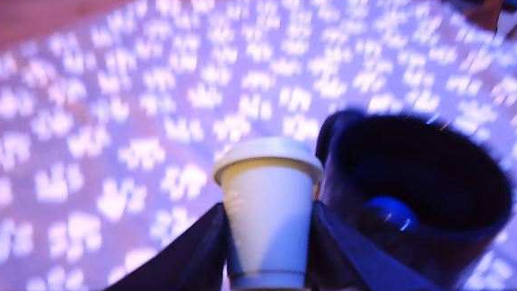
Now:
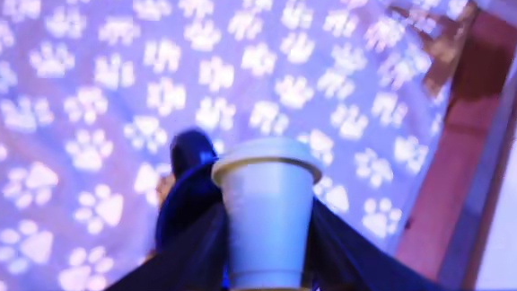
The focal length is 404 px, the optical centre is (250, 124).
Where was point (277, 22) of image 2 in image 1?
[399, 83]
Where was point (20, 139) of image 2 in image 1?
[176, 147]
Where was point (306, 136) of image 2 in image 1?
hidden
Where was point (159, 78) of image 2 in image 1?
[293, 114]
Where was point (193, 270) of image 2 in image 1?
on the gripper
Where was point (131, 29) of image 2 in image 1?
[268, 80]
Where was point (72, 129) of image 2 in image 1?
[219, 144]
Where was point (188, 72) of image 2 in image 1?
[318, 112]
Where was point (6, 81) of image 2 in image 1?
[167, 107]
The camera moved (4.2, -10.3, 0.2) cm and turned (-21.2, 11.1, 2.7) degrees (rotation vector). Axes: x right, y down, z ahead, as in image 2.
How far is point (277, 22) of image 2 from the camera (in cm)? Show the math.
Same point in image 1: (399, 83)
Lens distortion: small
Without the rotation = (399, 83) rotated by (21.2, -11.1, -2.7) degrees = (320, -81)
Parallax in y = -81 - 22 = -103 px
Pixels from centre = -81 - 124 = -205 px
Depth = (focal length × move down - pixels from centre × move ahead) / parallax = (404 × (-10.3) - (-205) × 0.2) / (-103) = (-4161.2 - (-41)) / (-103) = -4120.2 / (-103) = 40.0 cm
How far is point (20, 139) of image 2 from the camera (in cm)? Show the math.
Same point in image 1: (176, 147)
Lens distortion: small
Without the rotation = (176, 147) rotated by (21.2, -11.1, -2.7) degrees = (82, -4)
Parallax in y = -4 - 139 = -143 px
Pixels from centre = -4 - 124 = -128 px
Depth = (focal length × move down - pixels from centre × move ahead) / parallax = (404 × (-10.3) - (-128) × 0.2) / (-143) = (-4161.2 - (-25.6)) / (-143) = -4135.6 / (-143) = 28.9 cm
